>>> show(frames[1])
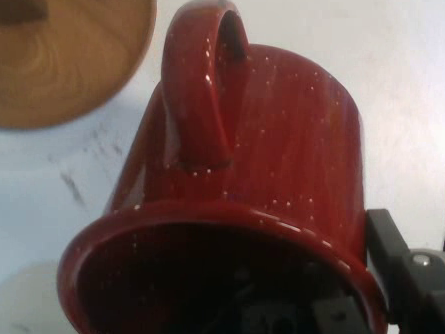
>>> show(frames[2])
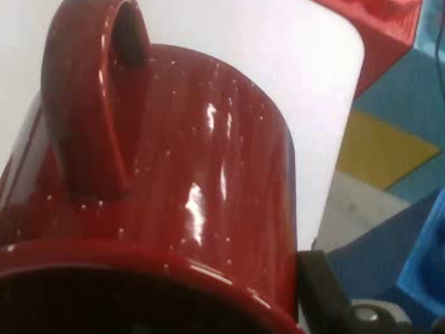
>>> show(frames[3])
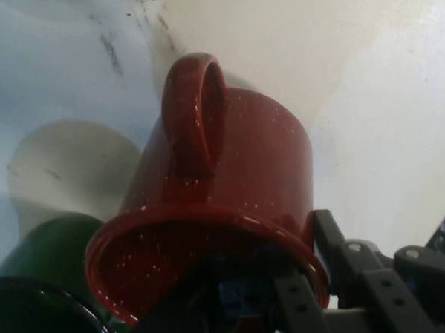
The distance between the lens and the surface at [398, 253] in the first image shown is 15 centimetres.
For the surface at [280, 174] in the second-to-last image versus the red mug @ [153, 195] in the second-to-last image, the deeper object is the surface at [280, 174] in the second-to-last image.
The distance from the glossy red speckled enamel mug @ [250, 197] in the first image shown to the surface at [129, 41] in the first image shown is 23 centimetres.
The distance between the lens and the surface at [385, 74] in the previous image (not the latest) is 97 centimetres.
